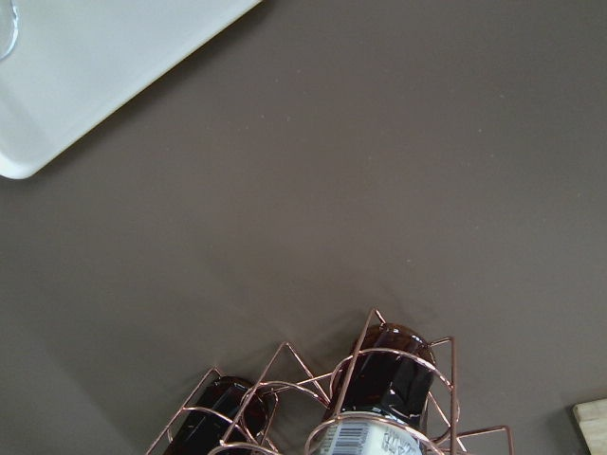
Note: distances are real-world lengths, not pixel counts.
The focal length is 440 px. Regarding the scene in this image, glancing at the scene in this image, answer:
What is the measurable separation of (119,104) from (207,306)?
18.0 cm

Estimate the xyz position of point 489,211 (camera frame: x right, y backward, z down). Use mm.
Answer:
(125, -296, -10)

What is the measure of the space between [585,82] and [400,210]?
132 millimetres

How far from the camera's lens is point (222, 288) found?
374 mm

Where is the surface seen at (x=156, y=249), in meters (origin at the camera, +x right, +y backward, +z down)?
(-0.125, -0.370, 0.020)

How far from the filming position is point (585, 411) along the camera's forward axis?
34.0cm

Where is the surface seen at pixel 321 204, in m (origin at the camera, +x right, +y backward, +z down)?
(0.013, -0.320, -0.016)

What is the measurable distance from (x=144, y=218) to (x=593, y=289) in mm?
340

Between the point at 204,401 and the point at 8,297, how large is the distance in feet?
0.75

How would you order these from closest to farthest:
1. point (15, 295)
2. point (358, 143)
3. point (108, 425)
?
1. point (358, 143)
2. point (15, 295)
3. point (108, 425)

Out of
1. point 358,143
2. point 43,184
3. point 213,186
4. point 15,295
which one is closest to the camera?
point 358,143

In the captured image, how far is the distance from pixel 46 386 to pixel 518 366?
0.48 metres

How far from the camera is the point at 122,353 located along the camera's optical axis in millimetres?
435

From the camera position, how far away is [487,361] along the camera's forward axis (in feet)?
1.15

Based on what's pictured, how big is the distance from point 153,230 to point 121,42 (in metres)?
0.14

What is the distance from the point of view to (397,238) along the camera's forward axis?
31.9 centimetres

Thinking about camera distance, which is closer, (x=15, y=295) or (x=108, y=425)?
(x=15, y=295)

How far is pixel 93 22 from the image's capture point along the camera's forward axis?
29.5cm

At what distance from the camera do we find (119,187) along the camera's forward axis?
35.0 centimetres

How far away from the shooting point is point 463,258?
31.5cm

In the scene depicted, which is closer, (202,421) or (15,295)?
(202,421)

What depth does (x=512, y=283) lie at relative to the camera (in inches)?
12.45

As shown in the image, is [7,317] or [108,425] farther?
[108,425]
